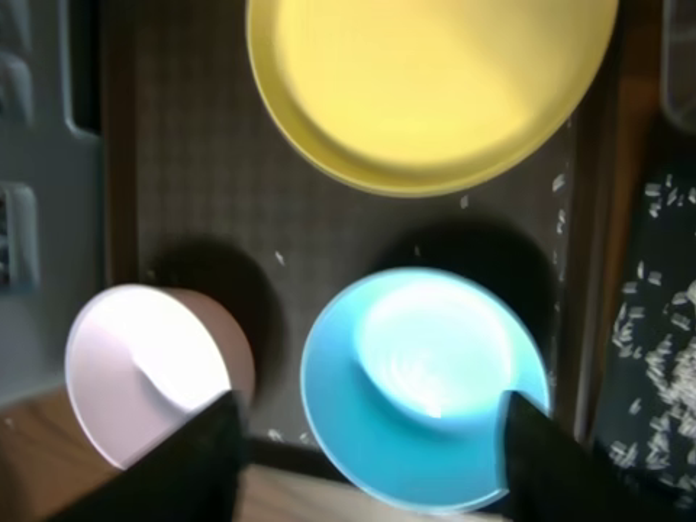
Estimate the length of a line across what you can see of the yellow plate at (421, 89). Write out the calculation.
True size: about 16.3 cm
Edges: (264, 98), (579, 98)
Size in pixels = 579 - 264 = 315 px
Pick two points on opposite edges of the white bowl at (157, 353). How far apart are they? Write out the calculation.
True size: about 11.5 cm
Edges: (72, 401), (232, 319)
Size in pixels = sqrt((232 - 72)^2 + (401 - 319)^2) = 180 px
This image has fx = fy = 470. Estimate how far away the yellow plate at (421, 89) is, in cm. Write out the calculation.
Distance from the camera = focal length * true size / size in pixels = 470 * 16.3 / 315 = 24.3 cm
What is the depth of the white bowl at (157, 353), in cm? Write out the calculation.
Distance from the camera = focal length * true size / size in pixels = 470 * 11.5 / 180 = 30.0 cm
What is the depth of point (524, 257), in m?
0.248
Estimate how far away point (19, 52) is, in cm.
26.1
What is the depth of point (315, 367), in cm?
24.7
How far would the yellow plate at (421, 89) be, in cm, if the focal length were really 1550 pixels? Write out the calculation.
Distance from the camera = focal length * true size / size in pixels = 1550 * 16.3 / 315 = 80.2 cm
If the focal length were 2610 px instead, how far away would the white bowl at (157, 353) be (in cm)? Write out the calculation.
Distance from the camera = focal length * true size / size in pixels = 2610 * 11.5 / 180 = 166.8 cm
